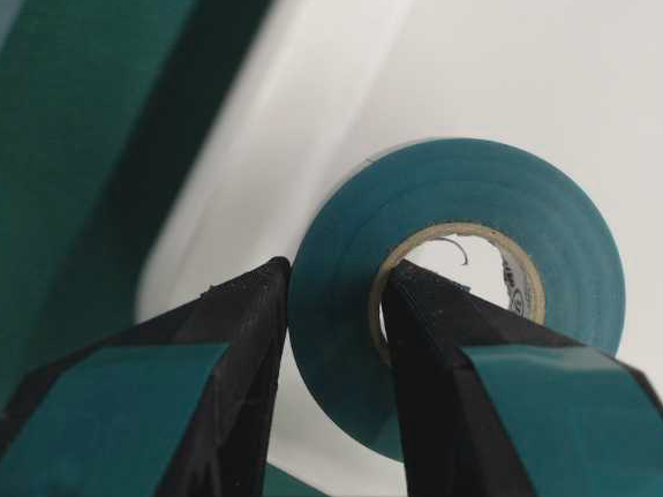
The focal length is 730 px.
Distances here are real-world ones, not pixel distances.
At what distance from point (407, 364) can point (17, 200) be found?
155 millimetres

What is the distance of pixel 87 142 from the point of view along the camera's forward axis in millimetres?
225

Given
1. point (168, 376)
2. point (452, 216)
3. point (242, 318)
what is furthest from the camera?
point (452, 216)

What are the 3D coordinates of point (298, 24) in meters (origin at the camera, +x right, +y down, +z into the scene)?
(-0.010, -0.067, 0.220)

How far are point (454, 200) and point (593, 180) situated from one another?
0.10m

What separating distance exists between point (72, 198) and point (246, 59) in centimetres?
6.9

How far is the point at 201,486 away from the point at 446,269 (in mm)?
139

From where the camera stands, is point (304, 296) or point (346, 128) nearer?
point (304, 296)

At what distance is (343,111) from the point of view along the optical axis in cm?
21.9

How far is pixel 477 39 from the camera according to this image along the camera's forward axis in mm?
219

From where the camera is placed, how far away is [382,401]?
0.14 metres

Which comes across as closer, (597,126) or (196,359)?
(196,359)

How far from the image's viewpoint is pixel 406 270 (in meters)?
0.14

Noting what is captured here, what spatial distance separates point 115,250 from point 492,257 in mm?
114

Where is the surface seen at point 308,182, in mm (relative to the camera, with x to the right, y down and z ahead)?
(-7, -20, 218)

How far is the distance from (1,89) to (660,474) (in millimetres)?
218

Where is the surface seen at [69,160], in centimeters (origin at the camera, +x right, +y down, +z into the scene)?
(-8.1, -2.7, 22.5)

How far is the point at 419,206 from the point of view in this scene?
0.14 m

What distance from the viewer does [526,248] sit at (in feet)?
0.45

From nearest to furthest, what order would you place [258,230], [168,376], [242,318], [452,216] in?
1. [168,376]
2. [242,318]
3. [452,216]
4. [258,230]

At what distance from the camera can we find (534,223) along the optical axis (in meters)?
0.14

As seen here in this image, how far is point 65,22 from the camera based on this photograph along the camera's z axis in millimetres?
225

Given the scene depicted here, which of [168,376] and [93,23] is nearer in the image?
[168,376]
